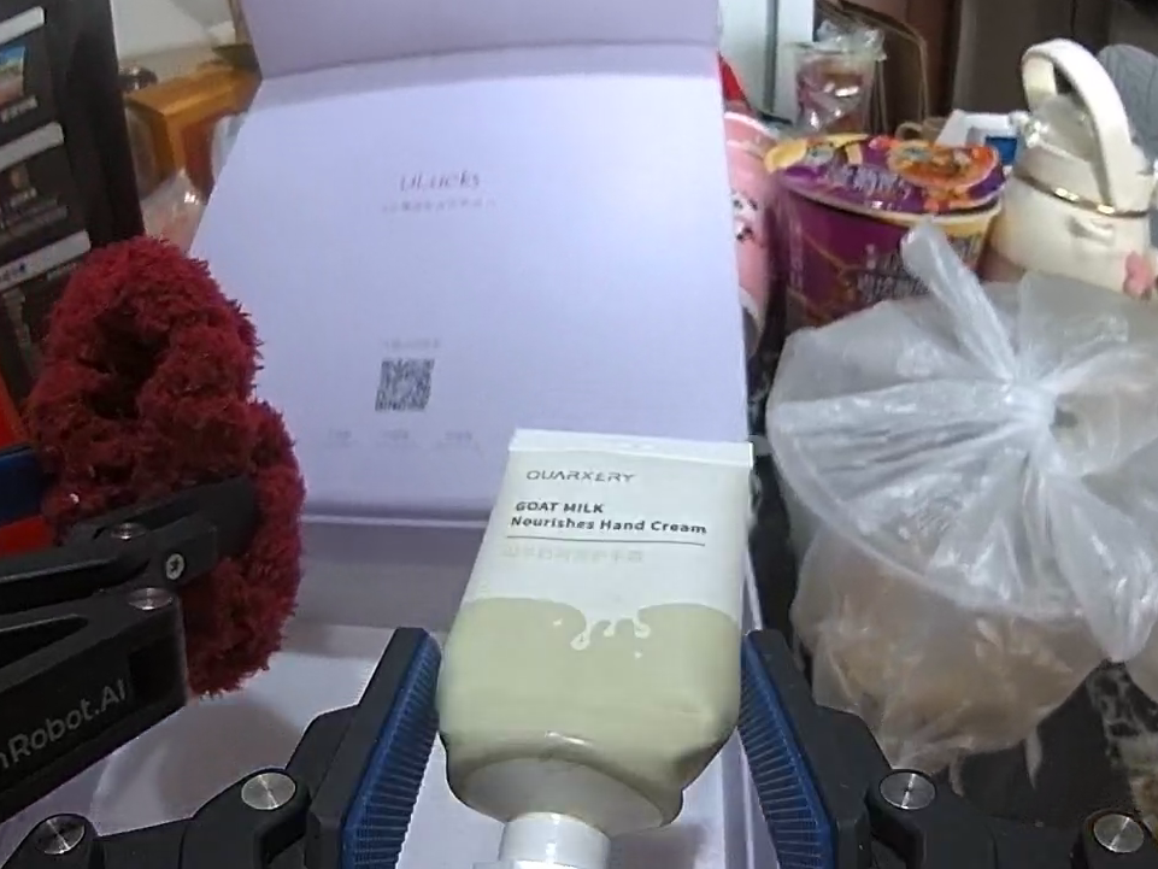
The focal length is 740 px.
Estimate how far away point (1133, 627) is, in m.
0.121
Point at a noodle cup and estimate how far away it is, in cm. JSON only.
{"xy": [882, 206], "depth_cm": 31.7}
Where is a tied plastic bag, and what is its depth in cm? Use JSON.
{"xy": [991, 471], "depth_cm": 17.8}
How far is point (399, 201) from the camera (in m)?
0.275
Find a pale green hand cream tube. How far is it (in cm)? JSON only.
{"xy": [605, 652], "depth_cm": 11.3}
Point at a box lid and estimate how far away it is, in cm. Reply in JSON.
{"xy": [485, 206], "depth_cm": 27.1}
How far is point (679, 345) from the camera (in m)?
0.243
